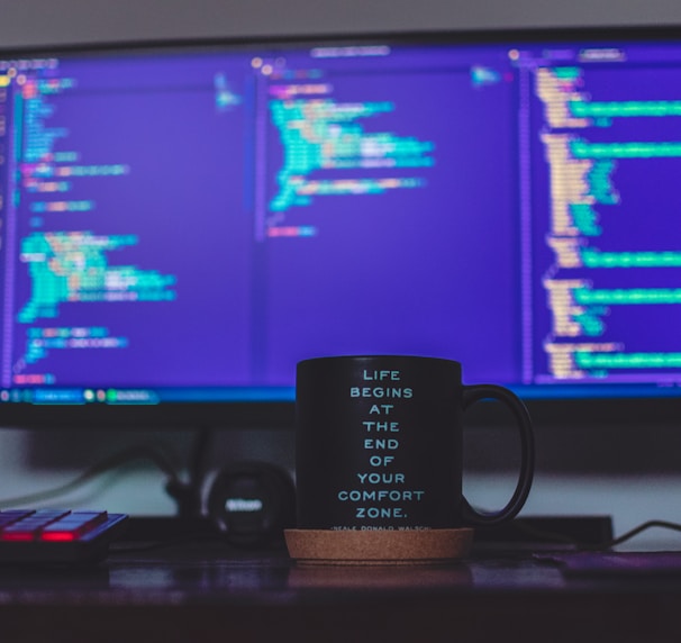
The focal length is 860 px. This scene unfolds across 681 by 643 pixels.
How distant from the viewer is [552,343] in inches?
29.1

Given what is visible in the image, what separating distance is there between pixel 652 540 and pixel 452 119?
433 mm

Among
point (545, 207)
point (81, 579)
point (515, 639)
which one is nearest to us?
point (515, 639)

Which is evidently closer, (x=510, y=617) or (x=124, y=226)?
(x=510, y=617)

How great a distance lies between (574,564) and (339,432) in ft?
0.48

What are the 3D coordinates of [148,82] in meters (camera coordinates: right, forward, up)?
(-0.18, 0.81, 0.22)

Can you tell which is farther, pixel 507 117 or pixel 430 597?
pixel 507 117

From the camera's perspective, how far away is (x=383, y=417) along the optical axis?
1.63 ft

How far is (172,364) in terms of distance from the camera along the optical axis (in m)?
0.76

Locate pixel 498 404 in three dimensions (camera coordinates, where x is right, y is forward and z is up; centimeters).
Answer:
(13, 74, -7)

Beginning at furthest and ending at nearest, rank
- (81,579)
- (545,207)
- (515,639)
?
(545,207), (81,579), (515,639)

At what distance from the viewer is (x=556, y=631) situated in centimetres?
34

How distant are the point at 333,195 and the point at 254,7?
296 mm

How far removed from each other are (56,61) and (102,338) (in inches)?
10.5

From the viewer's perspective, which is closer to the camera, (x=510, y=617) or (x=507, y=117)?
(x=510, y=617)

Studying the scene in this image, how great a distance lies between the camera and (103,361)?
0.77 meters

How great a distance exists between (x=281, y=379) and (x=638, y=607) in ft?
1.46

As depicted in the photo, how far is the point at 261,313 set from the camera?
76cm

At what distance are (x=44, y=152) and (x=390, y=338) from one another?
36cm

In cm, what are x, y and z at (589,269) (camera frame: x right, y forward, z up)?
(21, 74, 4)

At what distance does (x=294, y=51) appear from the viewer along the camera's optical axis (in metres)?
0.79

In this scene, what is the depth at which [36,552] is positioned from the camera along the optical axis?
0.47m

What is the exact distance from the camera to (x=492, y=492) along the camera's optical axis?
0.84 metres
